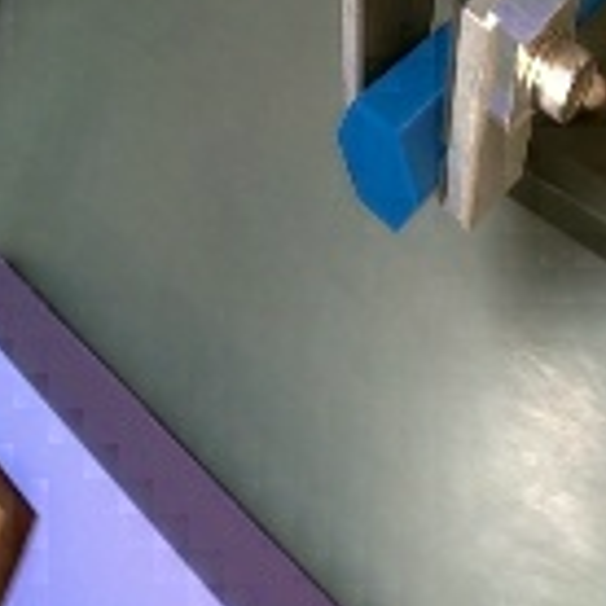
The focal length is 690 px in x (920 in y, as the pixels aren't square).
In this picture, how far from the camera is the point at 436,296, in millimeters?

232 mm

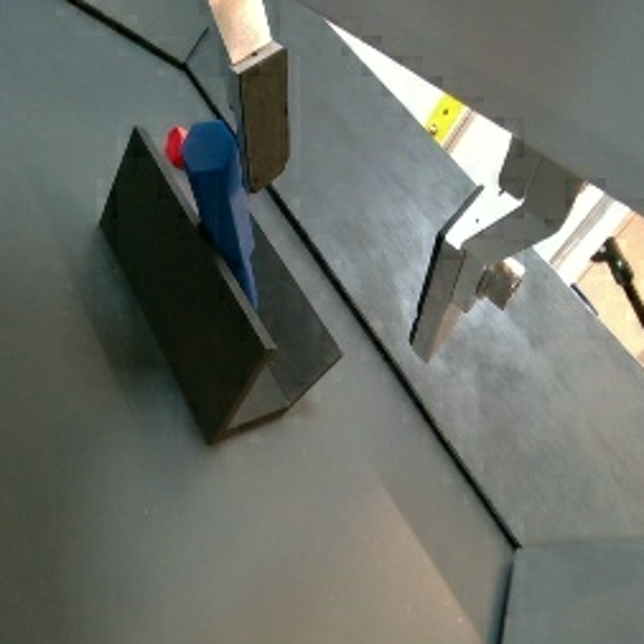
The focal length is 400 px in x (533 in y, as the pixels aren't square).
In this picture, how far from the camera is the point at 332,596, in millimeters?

177 mm

